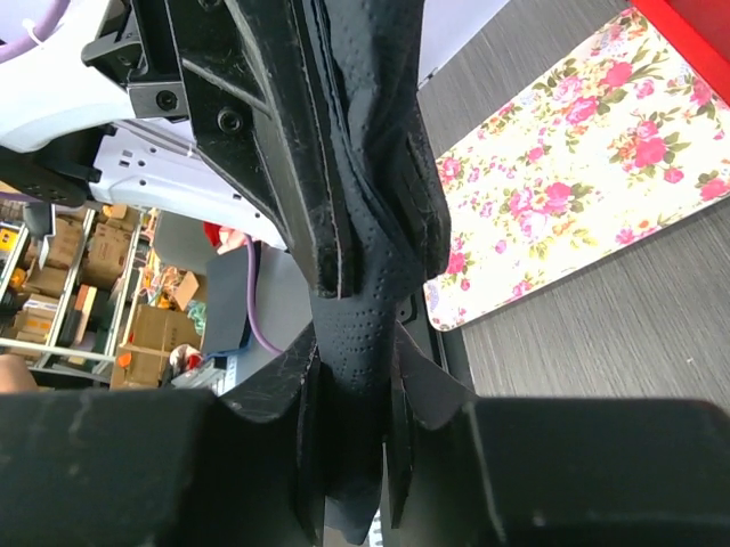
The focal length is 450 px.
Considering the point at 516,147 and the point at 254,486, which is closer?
the point at 254,486

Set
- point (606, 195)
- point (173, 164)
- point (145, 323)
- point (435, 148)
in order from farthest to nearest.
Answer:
point (145, 323) → point (435, 148) → point (173, 164) → point (606, 195)

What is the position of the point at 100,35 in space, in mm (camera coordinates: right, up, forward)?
(-139, 124, 231)

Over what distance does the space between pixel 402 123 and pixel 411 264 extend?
0.02 meters

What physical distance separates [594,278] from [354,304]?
1.117 feet

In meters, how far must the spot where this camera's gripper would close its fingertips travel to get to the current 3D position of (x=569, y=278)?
0.29

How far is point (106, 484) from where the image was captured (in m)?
0.03

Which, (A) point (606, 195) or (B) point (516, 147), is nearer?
(A) point (606, 195)

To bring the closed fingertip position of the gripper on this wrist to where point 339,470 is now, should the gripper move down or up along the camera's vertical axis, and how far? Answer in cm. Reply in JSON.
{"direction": "down", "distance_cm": 2.7}

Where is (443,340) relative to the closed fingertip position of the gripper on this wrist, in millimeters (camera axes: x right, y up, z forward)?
(84, -53, 325)

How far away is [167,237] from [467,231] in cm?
154.2

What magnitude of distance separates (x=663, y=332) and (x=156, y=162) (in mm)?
444

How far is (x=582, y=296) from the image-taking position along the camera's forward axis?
36.8cm

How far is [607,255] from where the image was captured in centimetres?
36.0

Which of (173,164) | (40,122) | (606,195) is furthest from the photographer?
(173,164)

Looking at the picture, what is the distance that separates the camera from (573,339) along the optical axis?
0.36 metres

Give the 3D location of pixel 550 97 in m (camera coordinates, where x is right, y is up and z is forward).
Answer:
(0.186, 0.178, 0.449)

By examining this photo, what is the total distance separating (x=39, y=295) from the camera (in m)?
3.35

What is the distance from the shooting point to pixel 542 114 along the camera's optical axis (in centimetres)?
45.0

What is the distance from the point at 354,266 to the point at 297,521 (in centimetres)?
4.1

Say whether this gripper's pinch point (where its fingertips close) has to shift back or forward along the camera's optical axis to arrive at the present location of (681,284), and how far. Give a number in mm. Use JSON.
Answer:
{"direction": "forward", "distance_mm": 165}

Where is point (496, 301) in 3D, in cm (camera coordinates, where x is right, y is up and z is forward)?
(12.4, -2.7, 42.5)

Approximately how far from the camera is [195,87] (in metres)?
0.12

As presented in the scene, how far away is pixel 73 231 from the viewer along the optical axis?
3.68 meters

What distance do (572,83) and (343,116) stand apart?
1.466ft

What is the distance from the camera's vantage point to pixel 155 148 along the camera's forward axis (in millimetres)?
417

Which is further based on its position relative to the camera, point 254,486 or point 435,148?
point 435,148
